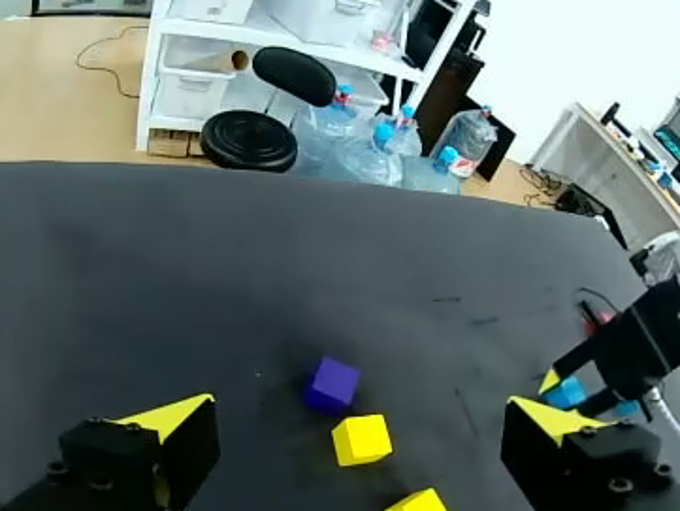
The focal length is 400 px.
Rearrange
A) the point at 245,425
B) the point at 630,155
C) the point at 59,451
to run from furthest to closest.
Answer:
the point at 630,155
the point at 245,425
the point at 59,451

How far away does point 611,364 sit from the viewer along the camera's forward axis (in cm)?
26.0

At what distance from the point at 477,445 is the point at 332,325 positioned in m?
0.171

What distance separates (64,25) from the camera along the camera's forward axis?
6.371ft

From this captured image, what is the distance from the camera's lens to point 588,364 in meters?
0.439

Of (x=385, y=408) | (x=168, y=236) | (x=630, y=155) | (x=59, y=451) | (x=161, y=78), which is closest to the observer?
(x=59, y=451)

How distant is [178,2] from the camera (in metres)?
1.106

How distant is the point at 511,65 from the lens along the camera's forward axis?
2024mm

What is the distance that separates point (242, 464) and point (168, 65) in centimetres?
146.2

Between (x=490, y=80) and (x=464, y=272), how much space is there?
6.873 ft

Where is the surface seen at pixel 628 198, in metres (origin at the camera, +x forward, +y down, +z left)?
(2.460, -0.444, -2.222)

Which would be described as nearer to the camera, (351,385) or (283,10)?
(351,385)

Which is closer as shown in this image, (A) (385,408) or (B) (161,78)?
(A) (385,408)

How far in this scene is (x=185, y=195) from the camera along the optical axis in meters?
0.381

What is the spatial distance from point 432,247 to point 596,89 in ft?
8.635

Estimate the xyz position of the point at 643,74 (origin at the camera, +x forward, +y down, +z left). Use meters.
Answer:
(2.050, -1.343, -2.205)

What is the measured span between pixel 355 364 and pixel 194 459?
0.802 feet

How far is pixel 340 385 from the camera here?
27.4cm

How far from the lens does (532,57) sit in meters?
1.985

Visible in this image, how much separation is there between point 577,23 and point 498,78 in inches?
26.34

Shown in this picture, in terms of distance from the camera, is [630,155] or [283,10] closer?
[283,10]

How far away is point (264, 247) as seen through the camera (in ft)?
1.229

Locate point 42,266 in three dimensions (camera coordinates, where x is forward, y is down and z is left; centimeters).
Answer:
(26.3, 0.9, 24.9)
